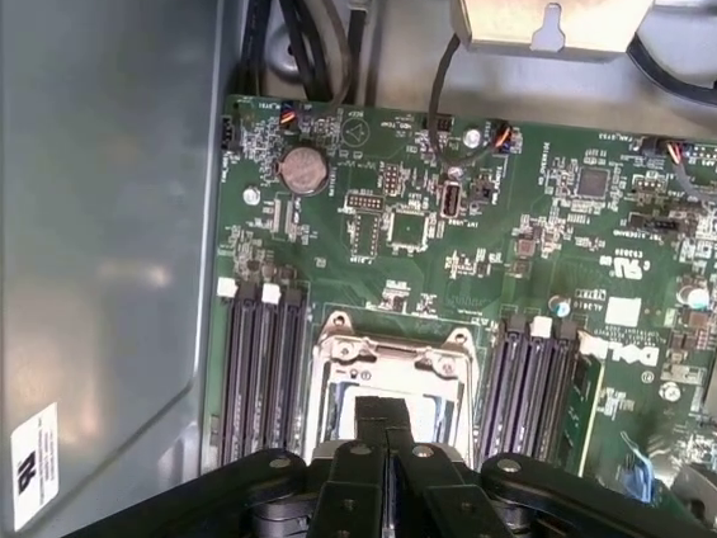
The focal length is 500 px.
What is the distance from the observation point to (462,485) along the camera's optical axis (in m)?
0.104

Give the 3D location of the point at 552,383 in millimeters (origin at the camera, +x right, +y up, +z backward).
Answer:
(85, -51, -224)

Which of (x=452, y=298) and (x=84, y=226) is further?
(x=452, y=298)

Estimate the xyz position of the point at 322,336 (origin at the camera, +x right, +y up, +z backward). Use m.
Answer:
(-0.017, -0.031, -0.232)

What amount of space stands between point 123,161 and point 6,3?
5.7 cm

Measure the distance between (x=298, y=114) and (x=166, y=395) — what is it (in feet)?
0.437

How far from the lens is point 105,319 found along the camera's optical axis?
0.158 metres

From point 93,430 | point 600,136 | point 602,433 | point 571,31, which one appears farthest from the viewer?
point 602,433

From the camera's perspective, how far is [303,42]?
226 mm

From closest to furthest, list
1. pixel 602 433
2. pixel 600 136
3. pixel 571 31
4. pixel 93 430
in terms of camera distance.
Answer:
pixel 571 31
pixel 93 430
pixel 600 136
pixel 602 433

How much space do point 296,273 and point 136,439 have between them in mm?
94

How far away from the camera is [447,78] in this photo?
8.75 inches

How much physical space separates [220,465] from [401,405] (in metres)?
0.141

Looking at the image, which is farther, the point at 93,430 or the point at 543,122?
the point at 543,122

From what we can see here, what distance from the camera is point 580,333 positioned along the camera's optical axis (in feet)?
0.703

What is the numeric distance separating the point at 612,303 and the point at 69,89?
0.216m

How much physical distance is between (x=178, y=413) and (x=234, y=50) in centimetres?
16.6

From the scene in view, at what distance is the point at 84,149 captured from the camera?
13.5cm

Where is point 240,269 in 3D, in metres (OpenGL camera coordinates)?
(-0.055, 0.000, -0.233)

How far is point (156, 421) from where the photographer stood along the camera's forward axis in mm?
203

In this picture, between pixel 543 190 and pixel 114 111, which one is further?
pixel 543 190

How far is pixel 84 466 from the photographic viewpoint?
0.156 m

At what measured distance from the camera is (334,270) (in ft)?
0.751
